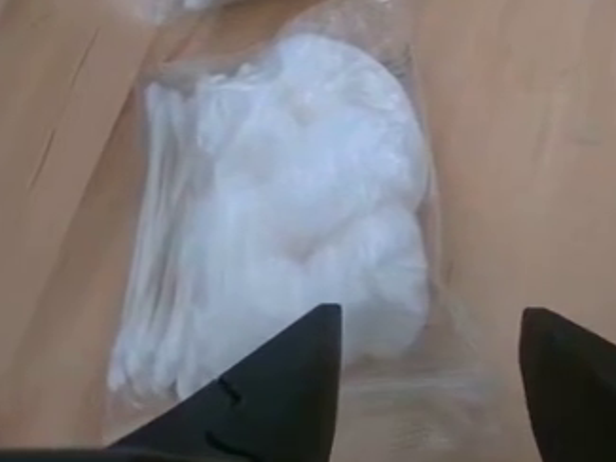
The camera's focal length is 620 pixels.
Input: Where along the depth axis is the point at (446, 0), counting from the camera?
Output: The range from the camera to the point at (446, 0) is 6.3 inches.
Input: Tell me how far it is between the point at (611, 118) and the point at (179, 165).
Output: The segment joining the point at (611, 118) and the point at (179, 165) has a length of 4.0 inches.
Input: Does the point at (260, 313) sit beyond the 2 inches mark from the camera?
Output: Yes
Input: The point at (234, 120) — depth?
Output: Along the camera's viewing axis, the point at (234, 120) is 5.5 inches out.
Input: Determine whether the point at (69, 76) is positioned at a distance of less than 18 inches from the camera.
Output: Yes
